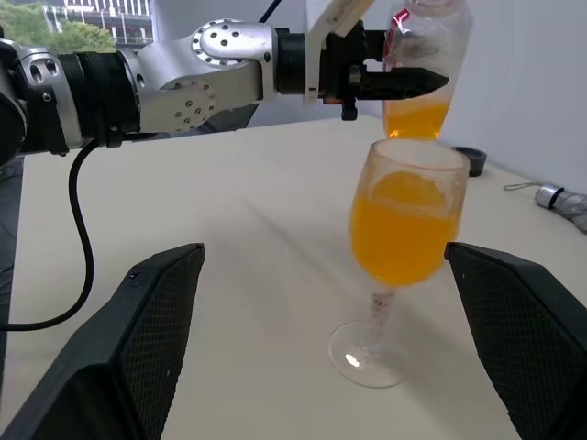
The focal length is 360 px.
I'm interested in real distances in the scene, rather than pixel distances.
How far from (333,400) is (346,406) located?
10mm

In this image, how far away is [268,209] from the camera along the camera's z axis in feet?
1.64

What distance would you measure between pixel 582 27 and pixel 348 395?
638 millimetres

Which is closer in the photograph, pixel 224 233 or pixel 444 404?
pixel 444 404

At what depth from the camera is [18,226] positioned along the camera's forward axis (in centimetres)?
43.3

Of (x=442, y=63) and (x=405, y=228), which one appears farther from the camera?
(x=442, y=63)

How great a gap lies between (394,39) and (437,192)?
0.436 feet

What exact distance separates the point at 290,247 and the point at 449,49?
0.25 m

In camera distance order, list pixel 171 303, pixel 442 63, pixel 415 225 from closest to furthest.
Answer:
pixel 171 303 < pixel 415 225 < pixel 442 63

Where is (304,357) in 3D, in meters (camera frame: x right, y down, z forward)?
(0.014, 0.112, 0.295)

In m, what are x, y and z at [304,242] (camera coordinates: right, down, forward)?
(0.022, 0.026, 0.436)

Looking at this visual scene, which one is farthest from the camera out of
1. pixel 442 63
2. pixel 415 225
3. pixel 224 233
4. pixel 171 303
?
pixel 224 233

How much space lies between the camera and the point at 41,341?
11.59 inches

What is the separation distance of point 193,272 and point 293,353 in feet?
0.74

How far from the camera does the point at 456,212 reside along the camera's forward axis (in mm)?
227

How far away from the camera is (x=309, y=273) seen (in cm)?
38.8

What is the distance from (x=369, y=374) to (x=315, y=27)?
26.2 cm

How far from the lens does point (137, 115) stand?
0.27m

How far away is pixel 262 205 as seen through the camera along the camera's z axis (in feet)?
1.67

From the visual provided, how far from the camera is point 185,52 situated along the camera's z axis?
273 mm

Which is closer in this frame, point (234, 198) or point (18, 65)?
point (18, 65)

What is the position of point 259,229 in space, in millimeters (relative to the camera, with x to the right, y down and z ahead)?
(-34, 11, 454)

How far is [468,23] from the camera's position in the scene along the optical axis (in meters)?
0.27
